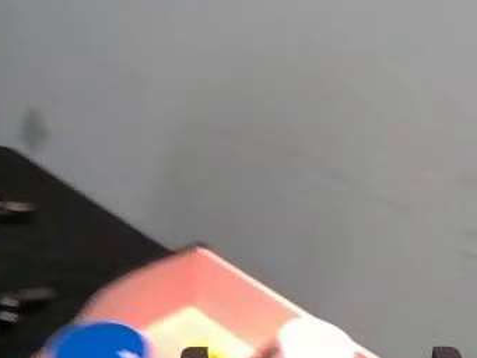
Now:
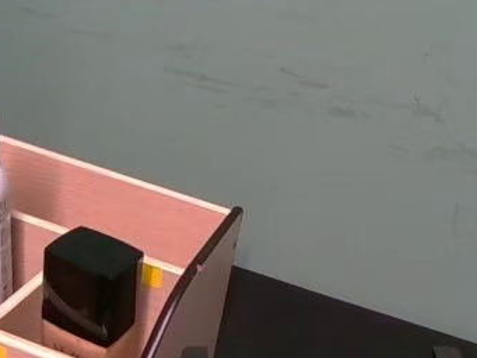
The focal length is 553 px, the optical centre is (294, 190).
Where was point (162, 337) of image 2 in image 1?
out of view
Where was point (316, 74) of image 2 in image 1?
out of view
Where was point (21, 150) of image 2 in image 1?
hidden
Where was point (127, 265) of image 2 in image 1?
out of view
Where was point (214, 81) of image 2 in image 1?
out of view
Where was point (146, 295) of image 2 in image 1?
out of view
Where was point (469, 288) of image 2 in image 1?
out of view
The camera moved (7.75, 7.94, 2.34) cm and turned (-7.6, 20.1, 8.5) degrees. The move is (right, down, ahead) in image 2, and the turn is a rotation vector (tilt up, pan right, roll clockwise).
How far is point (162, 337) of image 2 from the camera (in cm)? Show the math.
In image 1: out of view, so can't triangulate
Estimated depth ≈ 24.0 cm
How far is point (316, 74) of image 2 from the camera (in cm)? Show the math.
In image 1: out of view, so can't triangulate
Estimated depth ≈ 43.3 cm
